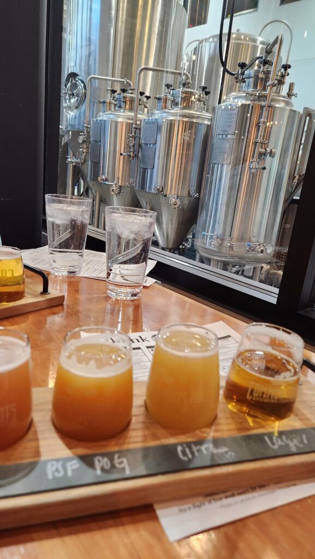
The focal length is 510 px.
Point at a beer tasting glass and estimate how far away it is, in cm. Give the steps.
Pixel: (93, 384)
Edge pixels: (87, 440), (100, 327)
Size in the image = √((100 − 87)² + (440 − 327)²) = 114 px
Actual size ≈ 9.9 cm
Depth = focal length × actual size ÷ size in the image = 510 × 9.9 ÷ 114 = 44.3 cm
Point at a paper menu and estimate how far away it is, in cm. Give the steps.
Pixel: (88, 266)
Edge pixels: (22, 254), (155, 280)
Size in the image = √((155 − 22)² + (280 − 254)²) = 136 px
Actual size ≈ 22.2 cm
Depth = focal length × actual size ÷ size in the image = 510 × 22.2 ÷ 136 = 83.2 cm
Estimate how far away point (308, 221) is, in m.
0.80
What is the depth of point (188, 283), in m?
0.98
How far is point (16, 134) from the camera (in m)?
1.05
